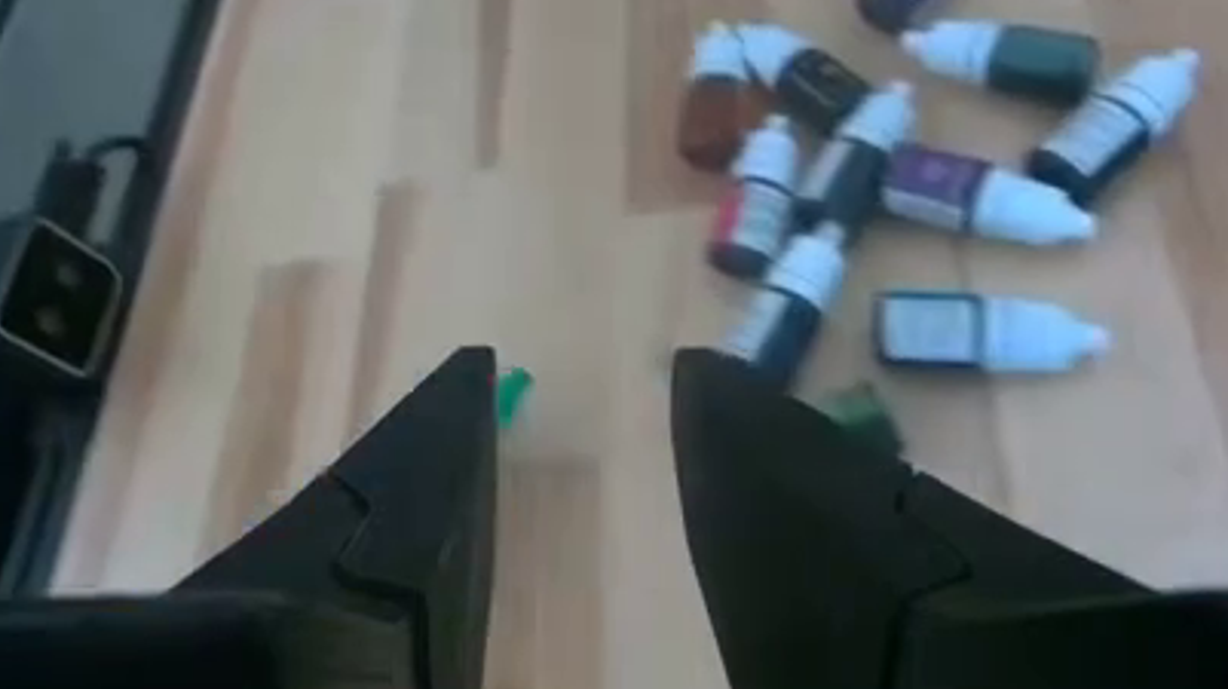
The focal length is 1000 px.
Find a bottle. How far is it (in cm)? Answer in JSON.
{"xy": [1131, 111], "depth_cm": 23.9}
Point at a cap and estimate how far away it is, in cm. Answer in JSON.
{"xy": [953, 44], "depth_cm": 26.9}
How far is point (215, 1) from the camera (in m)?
0.444
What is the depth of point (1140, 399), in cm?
22.2
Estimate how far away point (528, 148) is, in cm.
32.9
